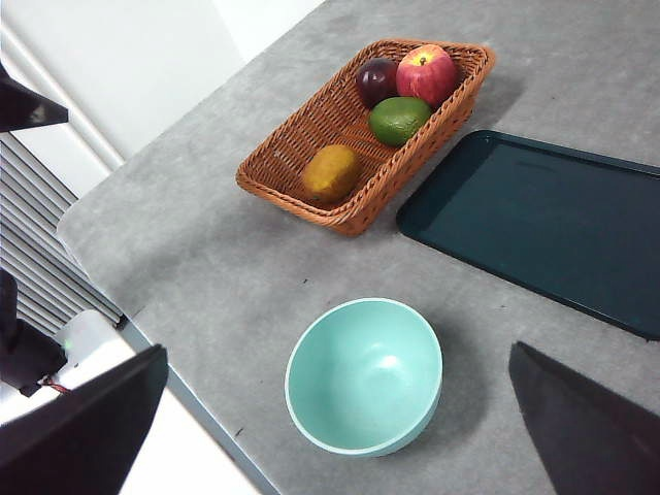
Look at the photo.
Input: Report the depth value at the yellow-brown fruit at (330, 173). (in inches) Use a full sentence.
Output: Along the camera's viewing axis, the yellow-brown fruit at (330, 173) is 19.8 inches out.
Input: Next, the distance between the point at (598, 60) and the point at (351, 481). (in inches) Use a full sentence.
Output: A string stretched from the point at (598, 60) to the point at (351, 481) would measure 20.8 inches.
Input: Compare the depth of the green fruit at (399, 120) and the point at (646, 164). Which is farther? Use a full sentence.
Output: As for the green fruit at (399, 120) and the point at (646, 164), the farther away is the green fruit at (399, 120).
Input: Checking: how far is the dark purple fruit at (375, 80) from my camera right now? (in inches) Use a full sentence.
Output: The estimated depth of the dark purple fruit at (375, 80) from the camera is 21.9 inches.
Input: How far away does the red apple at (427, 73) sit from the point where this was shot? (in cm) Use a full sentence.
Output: The camera is separated from the red apple at (427, 73) by 51.8 centimeters.
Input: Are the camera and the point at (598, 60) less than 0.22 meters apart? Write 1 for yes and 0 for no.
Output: 0
